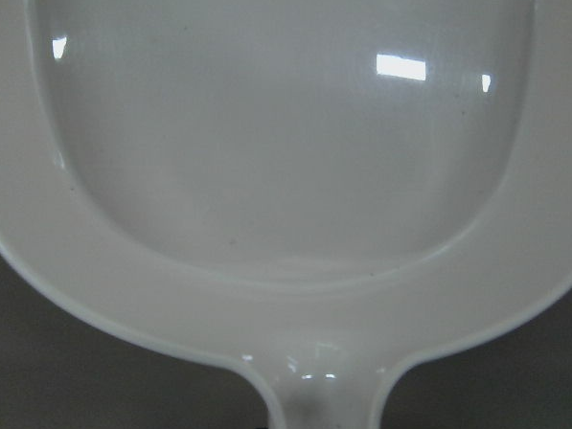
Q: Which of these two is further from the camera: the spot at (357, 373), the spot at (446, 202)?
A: The spot at (446, 202), by depth.
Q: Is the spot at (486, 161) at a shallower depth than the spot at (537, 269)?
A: no
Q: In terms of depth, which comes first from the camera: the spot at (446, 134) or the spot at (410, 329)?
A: That would be the spot at (410, 329).
